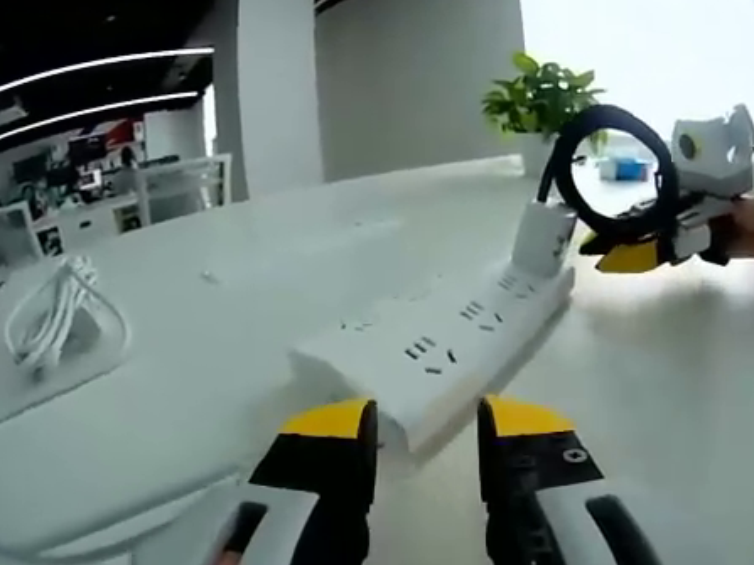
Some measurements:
1. The camera is staying still. Which way should the potted plant move so it's centred from side to side in the photo?
left
2. With the camera as the reference point, is the charger closer or farther than the potted plant?
closer
3. Relative to where the power strip is, is the potted plant closer to the lens or farther from it?
farther
4. In the image, is the charger up or down from the potted plant?
down
5. The power strip remains still. In the picture, must the potted plant travel down or up to get to it?
down
